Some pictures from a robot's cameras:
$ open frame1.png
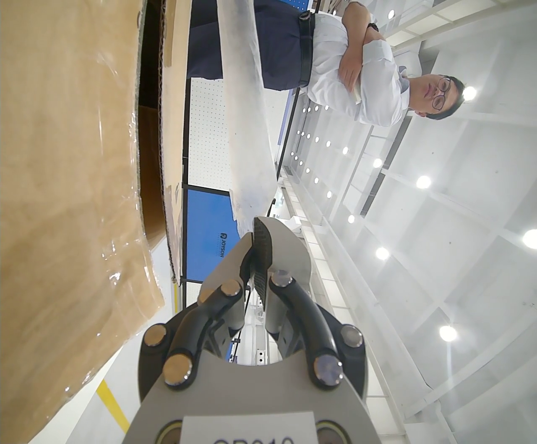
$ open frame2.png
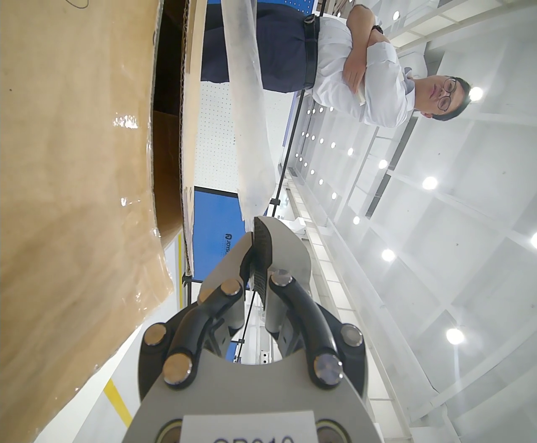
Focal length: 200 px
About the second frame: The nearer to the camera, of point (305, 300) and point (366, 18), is point (305, 300).
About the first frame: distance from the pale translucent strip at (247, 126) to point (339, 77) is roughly 32.1 inches
